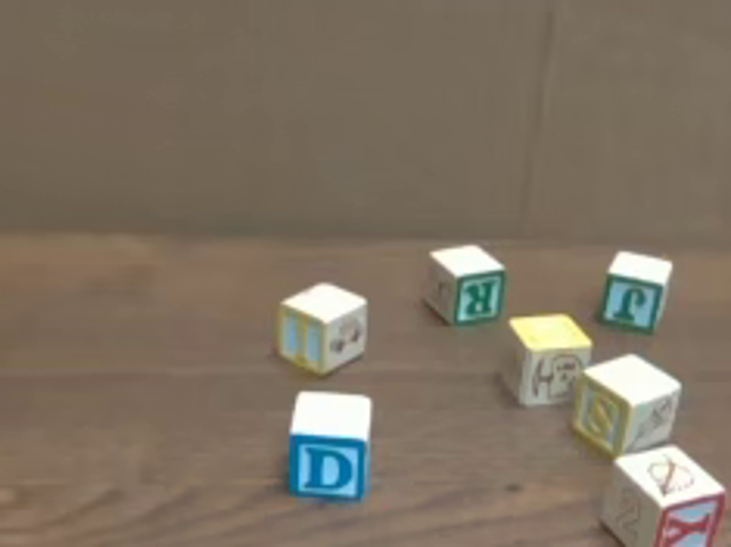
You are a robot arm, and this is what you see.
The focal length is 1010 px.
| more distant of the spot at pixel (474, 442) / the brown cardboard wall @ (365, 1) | the brown cardboard wall @ (365, 1) |
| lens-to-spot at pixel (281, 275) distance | 57.5 cm |
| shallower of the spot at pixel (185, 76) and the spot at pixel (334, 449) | the spot at pixel (334, 449) |
